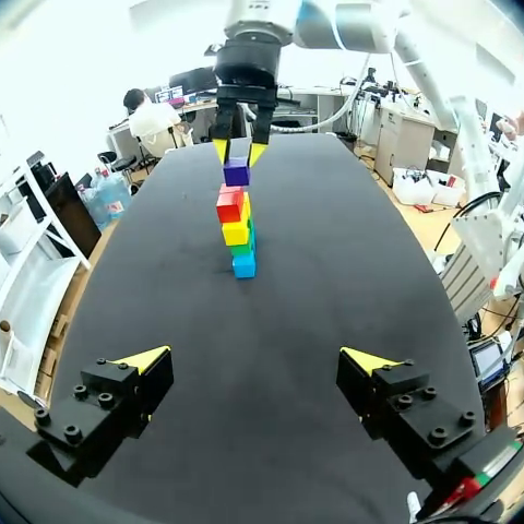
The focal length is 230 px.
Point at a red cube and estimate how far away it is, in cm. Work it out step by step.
Position in the image: (229, 202)
Edges: (229, 192), (229, 222)
Size in pixels = 222 - 192 = 30 px
Actual size: about 4.2 cm
Distance from the camera = focal length * actual size / size in pixels = 230 * 4.2 / 30 = 32.2 cm
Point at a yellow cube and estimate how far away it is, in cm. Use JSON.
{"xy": [235, 231], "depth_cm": 31.4}
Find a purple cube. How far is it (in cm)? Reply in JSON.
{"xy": [237, 174], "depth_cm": 28.0}
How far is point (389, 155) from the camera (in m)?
1.696
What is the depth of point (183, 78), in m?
2.042
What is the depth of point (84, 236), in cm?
158.2
